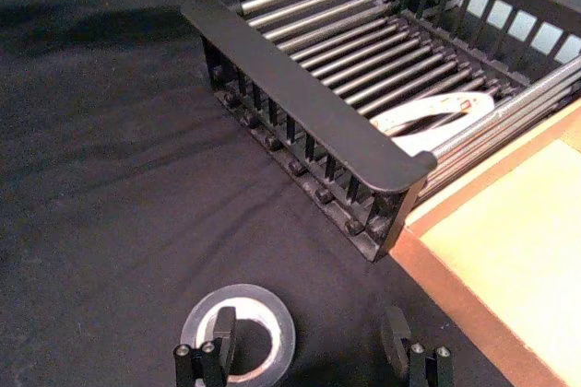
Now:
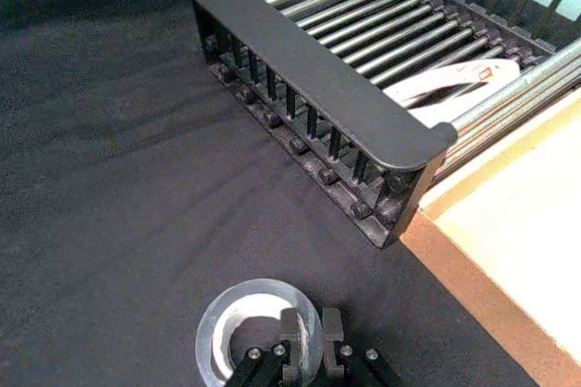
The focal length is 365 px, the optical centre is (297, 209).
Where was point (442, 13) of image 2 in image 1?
[428, 46]
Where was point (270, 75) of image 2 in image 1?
[272, 103]
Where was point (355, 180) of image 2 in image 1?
[349, 199]
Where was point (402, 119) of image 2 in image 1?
[388, 148]
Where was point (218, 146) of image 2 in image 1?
[223, 167]
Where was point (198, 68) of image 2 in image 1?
[205, 94]
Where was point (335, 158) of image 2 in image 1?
[330, 179]
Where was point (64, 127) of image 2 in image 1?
[80, 148]
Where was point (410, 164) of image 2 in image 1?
[395, 187]
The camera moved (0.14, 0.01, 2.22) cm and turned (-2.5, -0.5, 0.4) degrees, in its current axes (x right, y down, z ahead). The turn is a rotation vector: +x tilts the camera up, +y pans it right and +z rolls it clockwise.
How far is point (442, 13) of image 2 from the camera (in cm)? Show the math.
Same point in image 1: (428, 46)
Lens distortion: small
Corrected for the turn = (428, 46) rotated by (2.5, 0.5, -0.4) degrees = (433, 25)
Parallax in y = 25 − 13 = 12 px
Pixels from centre = 25 − 209 = -184 px
Depth = (focal length × move down − pixels from centre × move ahead) ÷ parallax = (365 × 0.01 − (-184) × 2.22) ÷ 12 = (3.65 − (-408.48)) ÷ 12 = 412.13 ÷ 12 = 34.3 cm
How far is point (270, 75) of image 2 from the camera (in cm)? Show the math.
Same point in image 1: (272, 103)
Lens distortion: small
Corrected for the turn = (272, 103) rotated by (2.5, 0.5, -0.4) degrees = (274, 86)
Parallax in y = 86 − 75 = 11 px
Pixels from centre = 86 − 209 = -123 px
Depth = (focal length × move down − pixels from centre × move ahead) ÷ parallax = (365 × 0.01 − (-123) × 2.22) ÷ 11 = (3.65 − (-273.06)) ÷ 11 = 276.71 ÷ 11 = 25.2 cm
